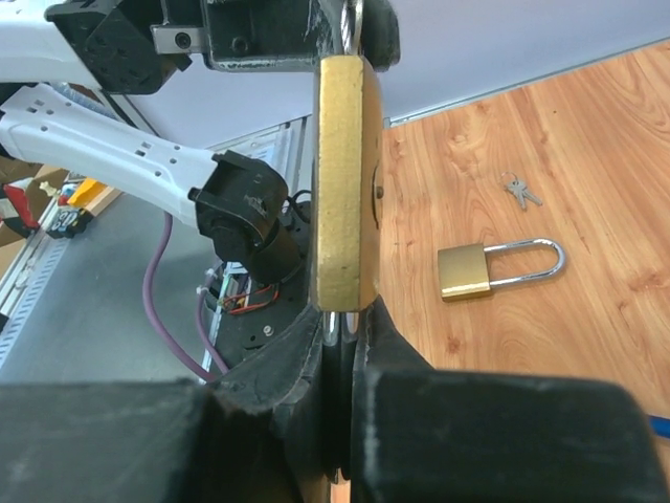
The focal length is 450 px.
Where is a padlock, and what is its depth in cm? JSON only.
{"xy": [464, 278], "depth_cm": 41.9}
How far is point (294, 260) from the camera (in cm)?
49.8
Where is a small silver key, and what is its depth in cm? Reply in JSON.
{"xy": [516, 188], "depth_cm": 48.0}
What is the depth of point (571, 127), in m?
0.51
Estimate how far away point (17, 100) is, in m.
0.40
